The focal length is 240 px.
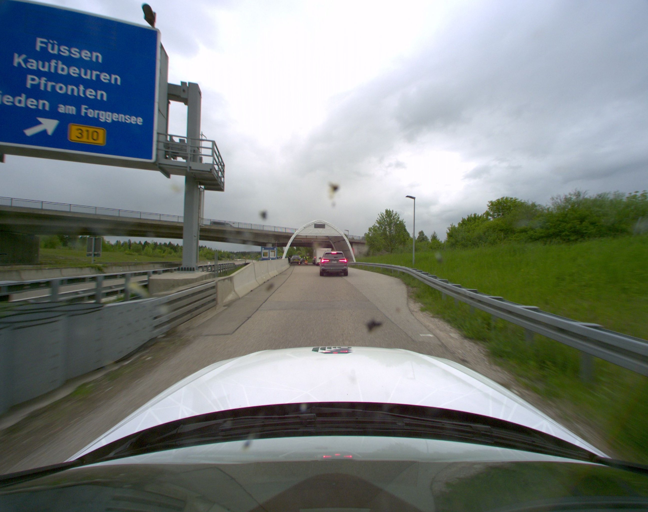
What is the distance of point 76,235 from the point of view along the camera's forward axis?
138 feet

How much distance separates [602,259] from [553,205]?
1387 centimetres

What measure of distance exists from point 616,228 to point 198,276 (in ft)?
67.3

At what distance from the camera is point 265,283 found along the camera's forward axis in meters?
13.2

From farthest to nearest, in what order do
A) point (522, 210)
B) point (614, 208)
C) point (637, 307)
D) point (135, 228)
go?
point (135, 228) > point (522, 210) > point (614, 208) > point (637, 307)

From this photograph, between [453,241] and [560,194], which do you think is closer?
[560,194]

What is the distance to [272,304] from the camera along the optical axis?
753 cm

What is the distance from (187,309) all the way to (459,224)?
113 feet

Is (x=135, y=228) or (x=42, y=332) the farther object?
(x=135, y=228)

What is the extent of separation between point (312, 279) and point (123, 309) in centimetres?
1130

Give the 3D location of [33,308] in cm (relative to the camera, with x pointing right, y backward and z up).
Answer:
(-396, -325, -71)

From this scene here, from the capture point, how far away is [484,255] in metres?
13.4

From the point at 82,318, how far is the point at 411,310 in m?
6.57

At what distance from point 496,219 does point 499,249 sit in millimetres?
16437

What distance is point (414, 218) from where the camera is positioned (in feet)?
67.8

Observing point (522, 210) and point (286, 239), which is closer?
point (522, 210)

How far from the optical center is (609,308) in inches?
182

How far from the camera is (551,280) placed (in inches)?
264

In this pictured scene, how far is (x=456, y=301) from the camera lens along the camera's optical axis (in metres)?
6.90

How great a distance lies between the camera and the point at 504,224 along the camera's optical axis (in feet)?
77.2

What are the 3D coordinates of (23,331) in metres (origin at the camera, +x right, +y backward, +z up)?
(-3.07, -2.44, -0.76)

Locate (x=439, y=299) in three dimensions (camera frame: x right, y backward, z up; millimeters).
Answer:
(3618, -7910, -1439)

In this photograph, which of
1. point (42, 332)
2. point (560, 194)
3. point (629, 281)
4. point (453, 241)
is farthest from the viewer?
point (453, 241)
